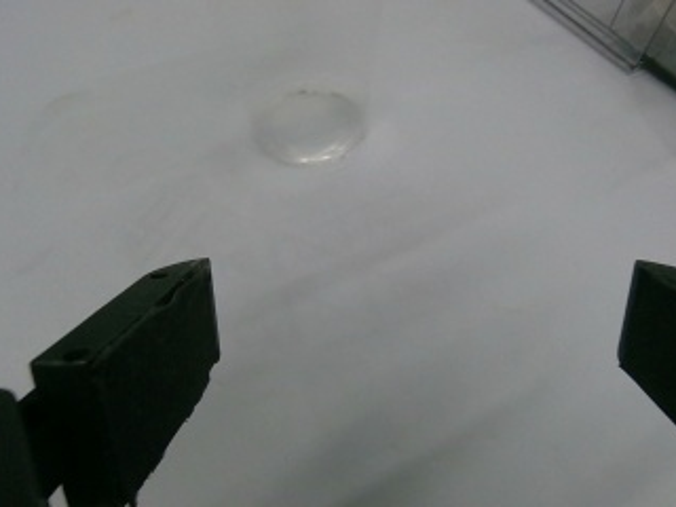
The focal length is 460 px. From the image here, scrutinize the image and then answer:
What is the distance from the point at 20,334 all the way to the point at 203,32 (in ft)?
0.57

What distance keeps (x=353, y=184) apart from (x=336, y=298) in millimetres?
52

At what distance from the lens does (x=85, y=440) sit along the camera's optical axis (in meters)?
0.06

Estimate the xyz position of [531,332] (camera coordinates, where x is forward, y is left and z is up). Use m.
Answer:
(0.152, -0.066, -0.027)

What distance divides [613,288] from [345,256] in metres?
0.10

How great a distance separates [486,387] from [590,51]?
0.20 metres

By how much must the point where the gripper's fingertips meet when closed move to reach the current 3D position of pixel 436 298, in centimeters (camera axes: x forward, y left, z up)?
(4.8, -1.6, -0.9)

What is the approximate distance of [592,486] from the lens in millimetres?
126

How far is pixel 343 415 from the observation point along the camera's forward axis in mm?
141

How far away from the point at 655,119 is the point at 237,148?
194 mm

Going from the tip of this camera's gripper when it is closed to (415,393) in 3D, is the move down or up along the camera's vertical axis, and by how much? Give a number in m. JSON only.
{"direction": "down", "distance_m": 0.037}

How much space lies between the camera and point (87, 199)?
190 mm

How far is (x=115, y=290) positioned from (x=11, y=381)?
0.04 meters

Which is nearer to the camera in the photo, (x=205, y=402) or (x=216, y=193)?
(x=205, y=402)

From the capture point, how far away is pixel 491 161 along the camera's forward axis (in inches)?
7.61

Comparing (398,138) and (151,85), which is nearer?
(398,138)

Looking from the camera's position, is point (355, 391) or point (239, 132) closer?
point (355, 391)

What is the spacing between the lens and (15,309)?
16.5 centimetres

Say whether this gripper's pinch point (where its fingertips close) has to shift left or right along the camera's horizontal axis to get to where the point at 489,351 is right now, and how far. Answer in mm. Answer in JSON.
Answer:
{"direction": "right", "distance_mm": 32}

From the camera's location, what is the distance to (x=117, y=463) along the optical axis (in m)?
0.07

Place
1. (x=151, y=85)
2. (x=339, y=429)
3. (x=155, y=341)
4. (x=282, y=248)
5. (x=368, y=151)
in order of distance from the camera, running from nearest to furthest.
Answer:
(x=155, y=341) → (x=339, y=429) → (x=282, y=248) → (x=368, y=151) → (x=151, y=85)

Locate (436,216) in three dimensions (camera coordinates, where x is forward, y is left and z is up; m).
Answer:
(0.179, -0.039, 0.015)

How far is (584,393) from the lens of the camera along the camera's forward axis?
140 millimetres

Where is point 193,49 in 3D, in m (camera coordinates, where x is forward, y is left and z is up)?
(0.240, 0.073, 0.104)

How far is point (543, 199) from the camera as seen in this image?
0.595ft

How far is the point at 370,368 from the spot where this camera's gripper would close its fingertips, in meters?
0.05

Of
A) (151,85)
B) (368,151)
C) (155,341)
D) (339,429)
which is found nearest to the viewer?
(155,341)
